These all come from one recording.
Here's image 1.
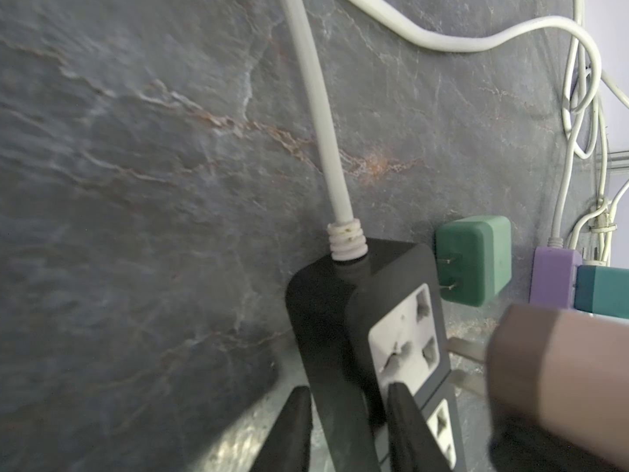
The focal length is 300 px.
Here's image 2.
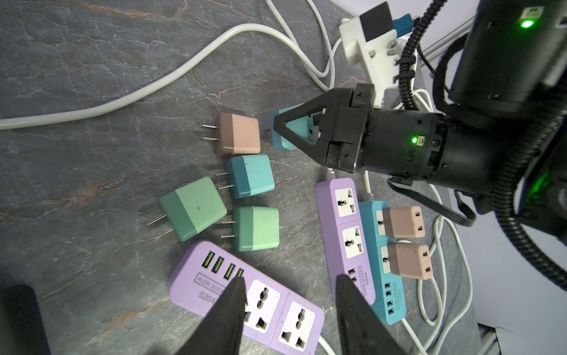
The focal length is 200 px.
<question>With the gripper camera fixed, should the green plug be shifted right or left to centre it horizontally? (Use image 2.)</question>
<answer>right</answer>
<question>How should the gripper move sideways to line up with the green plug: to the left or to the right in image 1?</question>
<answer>right</answer>
